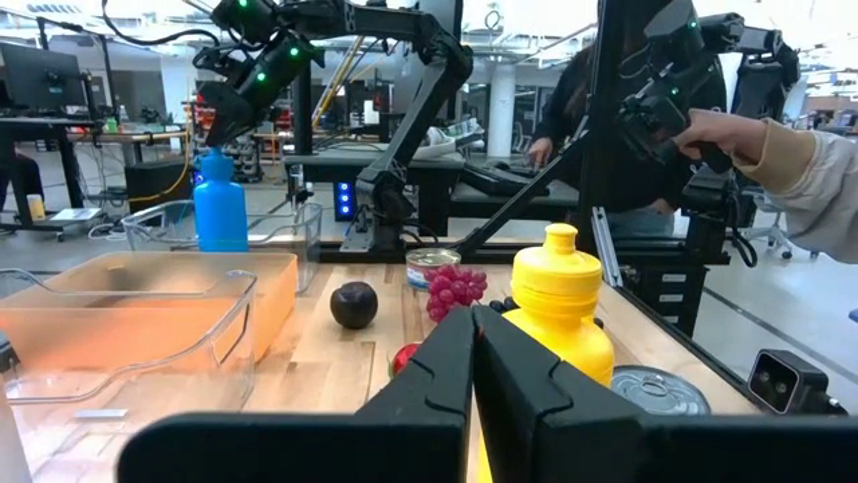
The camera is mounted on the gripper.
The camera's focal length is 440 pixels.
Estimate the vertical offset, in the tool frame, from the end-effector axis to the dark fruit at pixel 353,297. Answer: 182 millimeters down
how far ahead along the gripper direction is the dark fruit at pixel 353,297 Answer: 373 millimeters
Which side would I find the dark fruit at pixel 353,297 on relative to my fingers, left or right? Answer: Left
